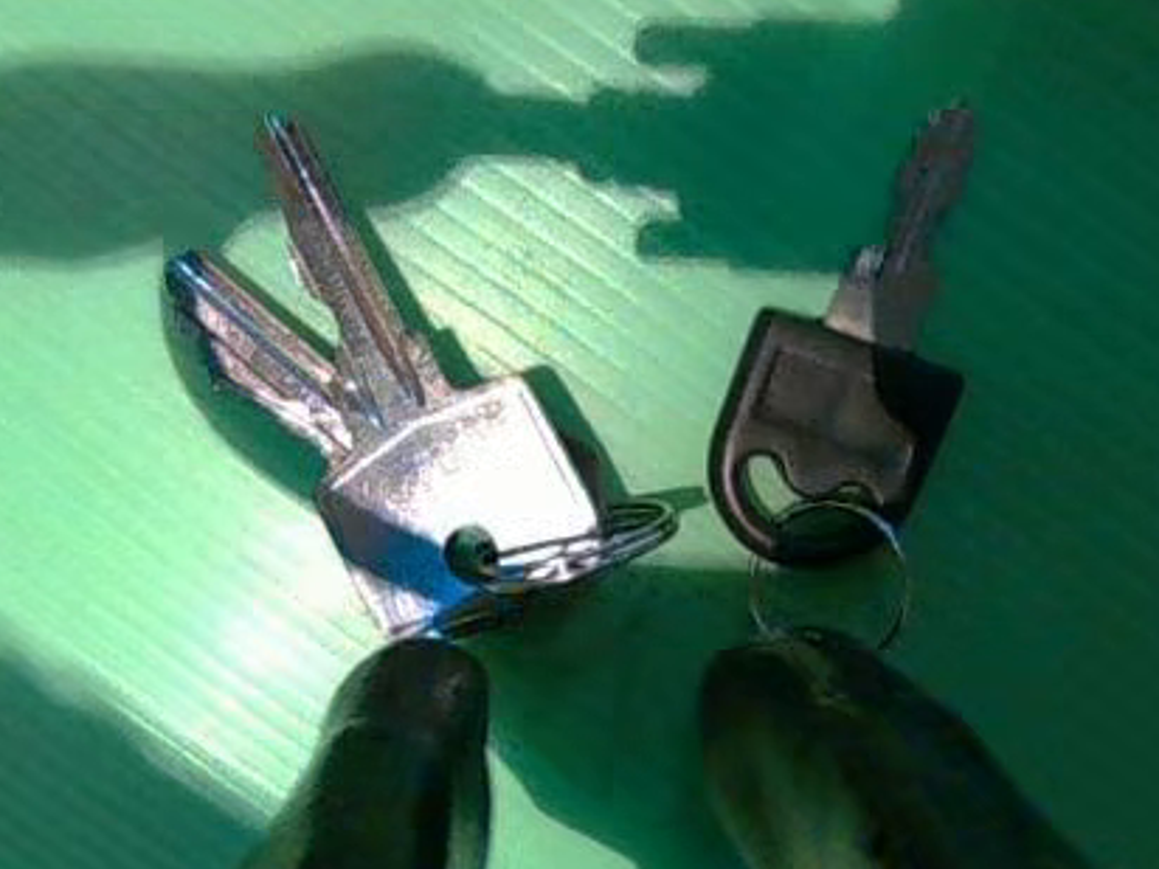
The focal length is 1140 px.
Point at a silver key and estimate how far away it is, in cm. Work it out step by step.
Location: (881, 296)
Edges: (866, 338), (957, 105)
Size in pixels = √((957 - 866)² + (338 - 105)²) = 250 px
True size ≈ 2.3 cm
Distance = focal length · true size / size in pixels = 1140 · 2.3 / 250 = 10.5 cm
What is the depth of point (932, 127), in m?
0.11
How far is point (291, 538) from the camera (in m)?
0.12
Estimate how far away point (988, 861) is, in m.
0.07
